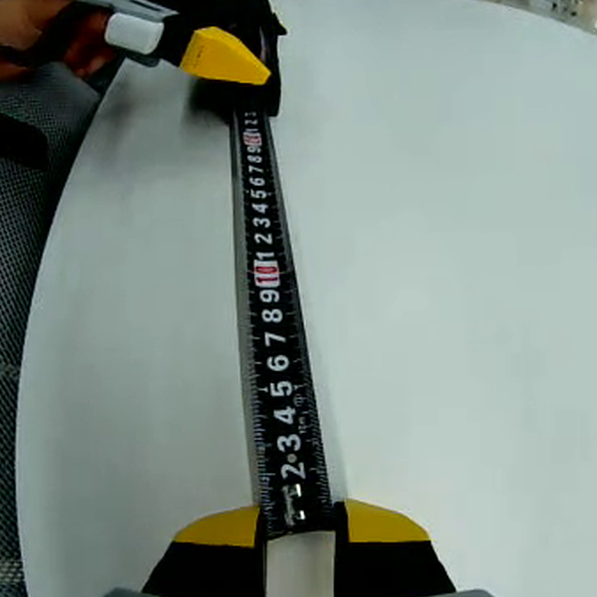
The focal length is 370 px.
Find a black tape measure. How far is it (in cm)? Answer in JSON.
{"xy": [294, 498], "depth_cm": 10.8}
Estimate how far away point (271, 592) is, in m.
0.112
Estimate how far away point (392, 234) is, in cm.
17.4
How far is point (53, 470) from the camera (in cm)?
13.3
